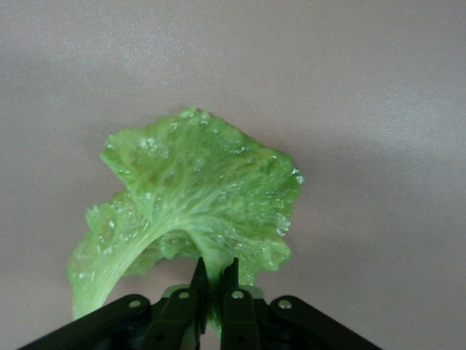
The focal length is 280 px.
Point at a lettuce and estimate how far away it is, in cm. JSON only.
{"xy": [209, 193], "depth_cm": 13.4}
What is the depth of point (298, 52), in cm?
15.8
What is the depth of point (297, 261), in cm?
18.8
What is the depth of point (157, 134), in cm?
14.2
